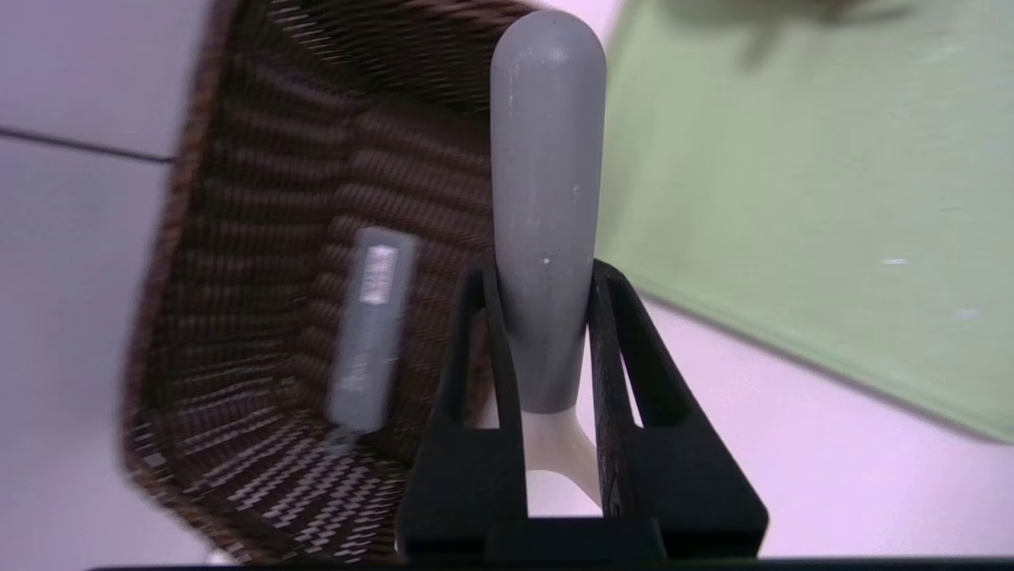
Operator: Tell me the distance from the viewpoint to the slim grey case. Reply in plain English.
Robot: 31.7 cm from the camera.
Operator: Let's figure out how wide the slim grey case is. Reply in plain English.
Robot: Around 4.0 cm, I'd say.
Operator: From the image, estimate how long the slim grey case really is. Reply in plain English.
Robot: Maybe 14.8 cm.
